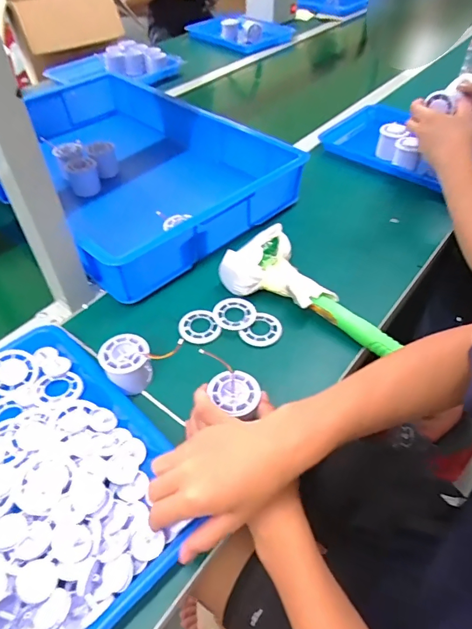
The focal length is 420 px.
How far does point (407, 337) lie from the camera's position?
817 millimetres

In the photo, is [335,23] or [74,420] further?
[335,23]

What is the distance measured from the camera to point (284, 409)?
384mm

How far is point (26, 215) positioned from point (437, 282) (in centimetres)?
67.6

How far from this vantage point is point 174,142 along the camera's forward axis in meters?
0.962

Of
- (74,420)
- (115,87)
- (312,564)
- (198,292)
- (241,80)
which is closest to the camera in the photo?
(312,564)

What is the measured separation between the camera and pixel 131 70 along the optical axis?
1.312 meters

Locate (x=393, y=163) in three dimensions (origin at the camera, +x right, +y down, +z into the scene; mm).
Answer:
(329, -315, 873)

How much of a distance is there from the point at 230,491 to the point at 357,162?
817 mm

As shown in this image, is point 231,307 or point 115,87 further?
point 115,87

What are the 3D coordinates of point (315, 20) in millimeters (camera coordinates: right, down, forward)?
(418, -1547, 2203)

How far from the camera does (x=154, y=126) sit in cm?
102.5

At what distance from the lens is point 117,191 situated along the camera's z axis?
0.858 metres

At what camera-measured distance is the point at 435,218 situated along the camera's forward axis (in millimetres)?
756

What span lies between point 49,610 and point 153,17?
281.4 centimetres

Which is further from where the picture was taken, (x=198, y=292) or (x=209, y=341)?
(x=198, y=292)

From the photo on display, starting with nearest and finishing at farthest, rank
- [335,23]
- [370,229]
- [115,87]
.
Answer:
[370,229], [115,87], [335,23]

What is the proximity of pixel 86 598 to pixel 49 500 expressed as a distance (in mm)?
92

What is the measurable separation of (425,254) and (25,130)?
2.215 feet

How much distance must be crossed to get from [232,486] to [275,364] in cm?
24.3

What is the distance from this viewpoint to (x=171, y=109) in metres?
0.947

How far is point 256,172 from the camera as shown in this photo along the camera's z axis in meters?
0.846

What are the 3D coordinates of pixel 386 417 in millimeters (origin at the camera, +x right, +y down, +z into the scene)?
(140, 96, 388)
